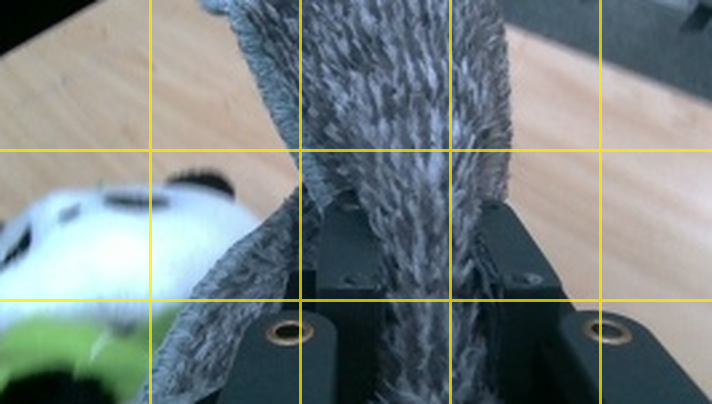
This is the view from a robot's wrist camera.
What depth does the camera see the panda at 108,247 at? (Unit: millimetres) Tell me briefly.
The depth at the panda at 108,247 is 213 millimeters.
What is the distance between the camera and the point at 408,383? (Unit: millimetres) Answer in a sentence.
In camera coordinates, the point at 408,383 has a depth of 78 millimeters.
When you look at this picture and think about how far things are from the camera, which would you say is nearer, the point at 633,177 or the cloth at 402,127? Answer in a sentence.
Measured from the camera, the closer of the point at 633,177 and the cloth at 402,127 is the cloth at 402,127.
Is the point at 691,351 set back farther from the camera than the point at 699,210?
no
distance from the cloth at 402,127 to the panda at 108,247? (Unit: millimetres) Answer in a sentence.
The real-world distance between the cloth at 402,127 and the panda at 108,247 is approximately 158 millimeters.
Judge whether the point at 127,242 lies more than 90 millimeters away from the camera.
yes
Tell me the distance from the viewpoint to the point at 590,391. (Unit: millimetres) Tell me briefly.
The depth of the point at 590,391 is 61 millimeters.
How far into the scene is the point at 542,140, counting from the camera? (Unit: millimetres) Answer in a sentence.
The distance between the lens and the point at 542,140 is 362 millimeters.
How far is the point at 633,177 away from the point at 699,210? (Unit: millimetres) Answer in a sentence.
Measured in 3D, the distance from the point at 633,177 to the point at 699,210 is 39 millimeters.
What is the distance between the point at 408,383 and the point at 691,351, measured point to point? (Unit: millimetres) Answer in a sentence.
Going straight from the point at 408,383 to the point at 691,351 covers 248 millimeters.
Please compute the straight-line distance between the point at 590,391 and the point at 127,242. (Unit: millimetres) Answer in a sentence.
Measured in 3D, the distance from the point at 590,391 to the point at 127,242 is 189 millimeters.
